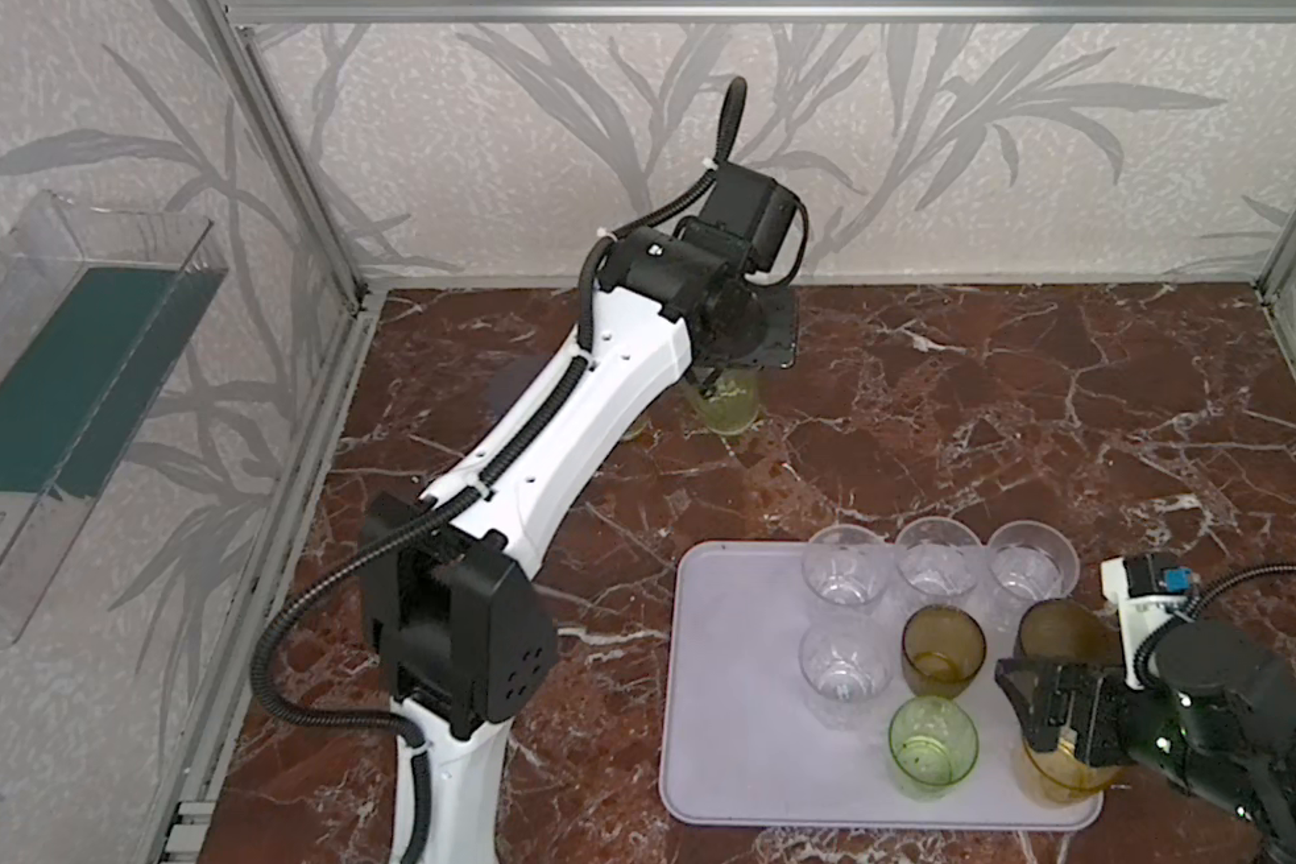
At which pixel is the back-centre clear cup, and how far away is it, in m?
(939, 558), 0.936 m
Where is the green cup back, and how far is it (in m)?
(930, 738), 0.865 m
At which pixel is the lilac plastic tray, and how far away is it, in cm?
(778, 701), 89.3 cm
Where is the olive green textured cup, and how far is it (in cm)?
(940, 652), 90.6 cm
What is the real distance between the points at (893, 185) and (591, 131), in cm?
36.4
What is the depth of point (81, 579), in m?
0.815
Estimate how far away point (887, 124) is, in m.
1.110
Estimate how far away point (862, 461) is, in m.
1.077
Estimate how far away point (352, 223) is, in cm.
120.3
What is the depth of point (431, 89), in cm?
106.5
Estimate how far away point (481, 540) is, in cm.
50.6
